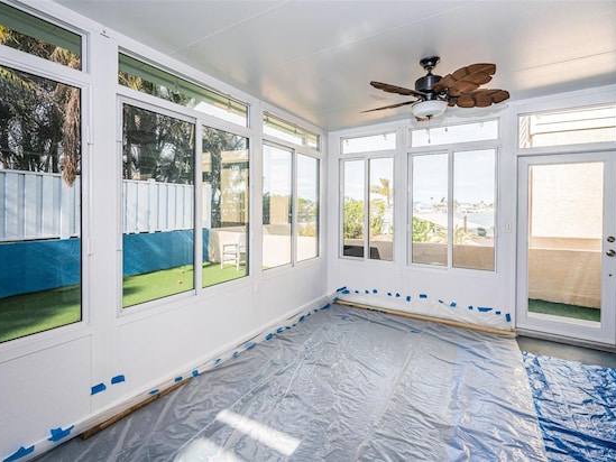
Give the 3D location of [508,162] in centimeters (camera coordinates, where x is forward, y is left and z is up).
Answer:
(384, -247, 85)

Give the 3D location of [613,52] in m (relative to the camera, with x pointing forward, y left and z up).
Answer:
(2.59, -2.54, 1.49)

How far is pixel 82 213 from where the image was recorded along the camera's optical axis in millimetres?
2198

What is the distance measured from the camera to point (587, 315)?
355cm

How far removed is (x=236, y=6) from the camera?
2040 mm

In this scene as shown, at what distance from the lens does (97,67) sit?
88.3 inches

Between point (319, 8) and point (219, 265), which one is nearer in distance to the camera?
point (319, 8)

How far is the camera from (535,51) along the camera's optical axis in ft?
8.41

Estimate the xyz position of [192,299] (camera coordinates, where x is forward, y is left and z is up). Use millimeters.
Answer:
(2948, 1069, -640)

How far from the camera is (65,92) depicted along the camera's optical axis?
213 centimetres

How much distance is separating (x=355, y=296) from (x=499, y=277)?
204 cm

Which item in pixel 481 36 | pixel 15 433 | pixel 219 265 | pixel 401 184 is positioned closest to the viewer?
pixel 15 433

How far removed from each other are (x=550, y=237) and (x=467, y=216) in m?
0.93

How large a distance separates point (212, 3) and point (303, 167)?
2822 mm

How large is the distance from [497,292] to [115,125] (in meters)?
4.43

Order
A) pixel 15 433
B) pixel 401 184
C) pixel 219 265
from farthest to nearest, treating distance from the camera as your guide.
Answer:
1. pixel 401 184
2. pixel 219 265
3. pixel 15 433

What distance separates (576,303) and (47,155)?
5234 mm

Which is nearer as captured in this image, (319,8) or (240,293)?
(319,8)

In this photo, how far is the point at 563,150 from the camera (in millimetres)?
3556

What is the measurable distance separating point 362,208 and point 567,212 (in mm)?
2551

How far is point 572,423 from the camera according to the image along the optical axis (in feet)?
7.15

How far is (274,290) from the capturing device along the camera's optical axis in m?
4.06

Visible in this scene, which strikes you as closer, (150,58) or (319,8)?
(319,8)
